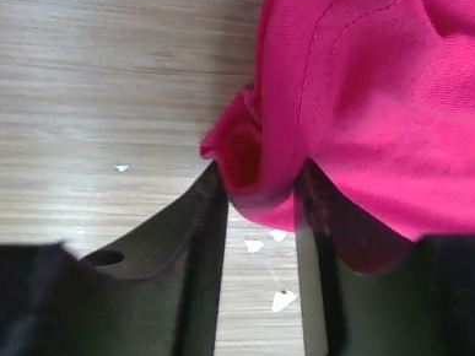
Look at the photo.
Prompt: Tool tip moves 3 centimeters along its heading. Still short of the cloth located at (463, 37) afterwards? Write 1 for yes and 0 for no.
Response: 0

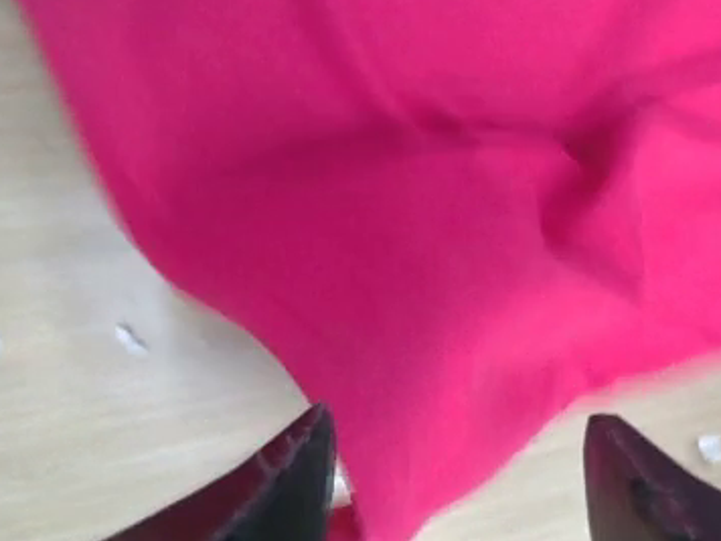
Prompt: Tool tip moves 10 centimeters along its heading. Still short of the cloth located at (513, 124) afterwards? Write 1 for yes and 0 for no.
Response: 1

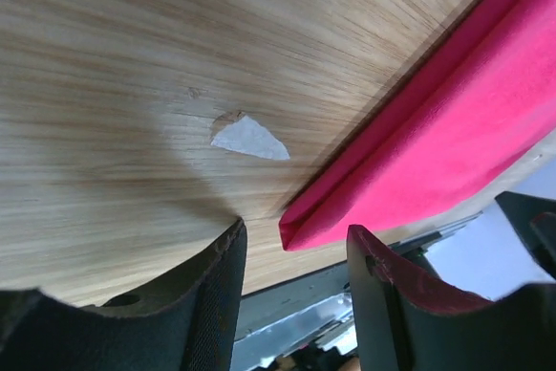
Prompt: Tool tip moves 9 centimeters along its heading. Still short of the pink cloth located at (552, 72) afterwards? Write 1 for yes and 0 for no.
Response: 0

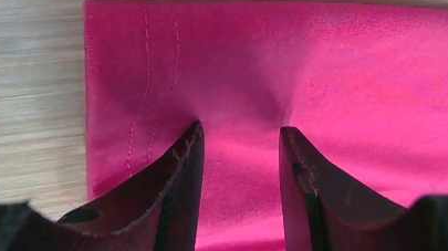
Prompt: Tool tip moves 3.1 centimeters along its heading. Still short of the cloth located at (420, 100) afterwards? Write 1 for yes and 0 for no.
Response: 0

